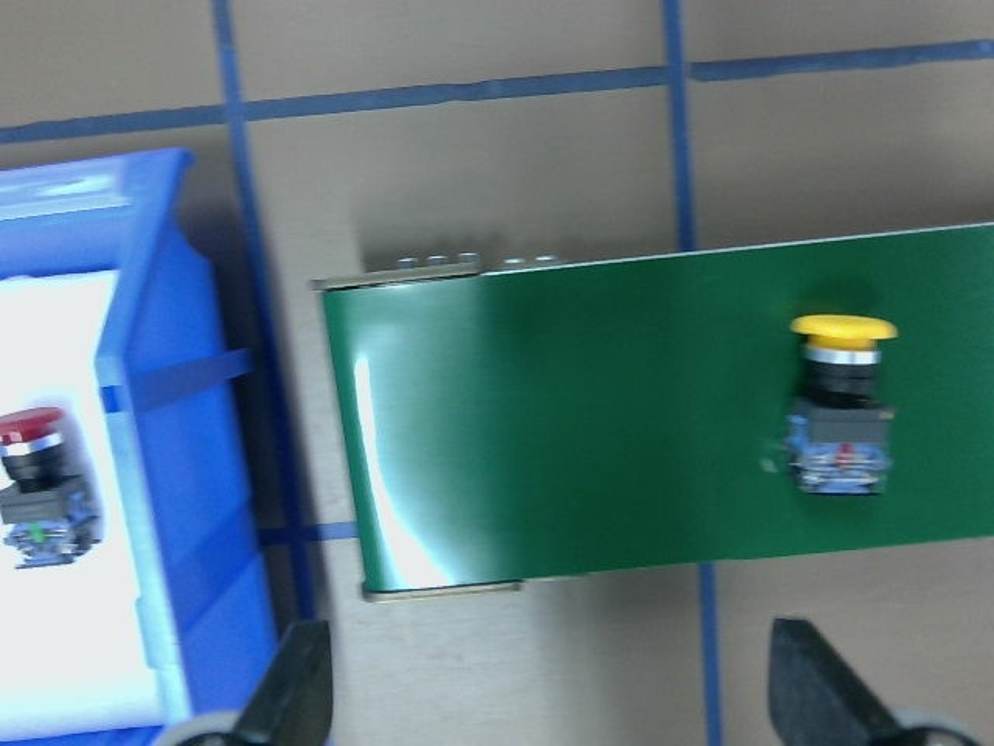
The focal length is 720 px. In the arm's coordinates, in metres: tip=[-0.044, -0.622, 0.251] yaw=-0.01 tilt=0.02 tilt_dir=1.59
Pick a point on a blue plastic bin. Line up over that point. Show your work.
Blue plastic bin: at (87, 216)
Going straight down, the gripper lands at: (530, 459)
Error right in the image ≈ -0.203 m
Error up in the image ≈ 0.120 m
Image right, in the arm's axes = (cos(yaw), sin(yaw)) = (cos(-0.01), sin(-0.01)) = (1.000, -0.010)
Image up, in the arm's axes = (-sin(yaw), cos(yaw)) = (0.010, 1.000)
Move = error right × image right + error up × image up = -0.203 × (1.000, -0.010) + 0.120 × (0.010, 1.000) = (-0.202, 0.122) m
New position = tip + move = (-0.044, -0.622) + (-0.202, 0.122) = (-0.246, -0.500) m
Distance to move = √((-0.202)² + 0.122²) = 0.236 m
Lined up before moving (within 0.02 m)? 0.236 ≥ 0.02, so no
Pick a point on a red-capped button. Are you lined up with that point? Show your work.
Red-capped button: at (25, 426)
Going straight down, the gripper lands at: (530, 459)
Error right in the image ≈ -0.248 m
Error up in the image ≈ 0.021 m
Image right, in the arm's axes = (cos(yaw), sin(yaw)) = (cos(-0.01), sin(-0.01)) = (1.000, -0.010)
Image up, in the arm's axes = (-sin(yaw), cos(yaw)) = (0.010, 1.000)
Move = error right × image right + error up × image up = -0.248 × (1.000, -0.010) + 0.021 × (0.010, 1.000) = (-0.248, 0.023) m
New position = tip + move = (-0.044, -0.622) + (-0.248, 0.023) = (-0.292, -0.599) m
Distance to move = √((-0.248)² + 0.023²) = 0.249 m
Lined up (within 0.02 m)? 0.249 ≥ 0.02, so no
